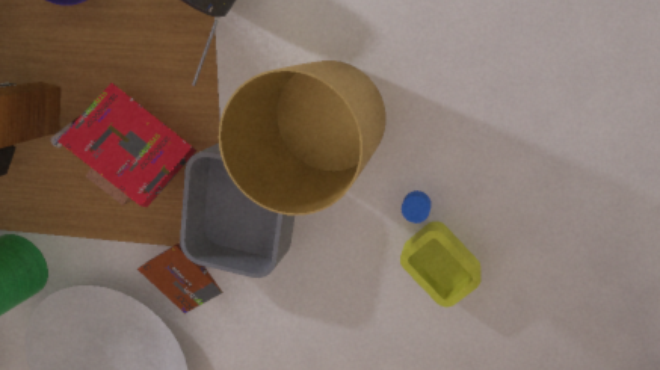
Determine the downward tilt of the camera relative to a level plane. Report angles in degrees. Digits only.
69
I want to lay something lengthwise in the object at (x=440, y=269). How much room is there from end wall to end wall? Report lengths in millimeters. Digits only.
66
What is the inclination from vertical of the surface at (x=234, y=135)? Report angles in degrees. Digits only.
0
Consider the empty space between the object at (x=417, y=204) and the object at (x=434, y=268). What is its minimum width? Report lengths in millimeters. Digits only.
10
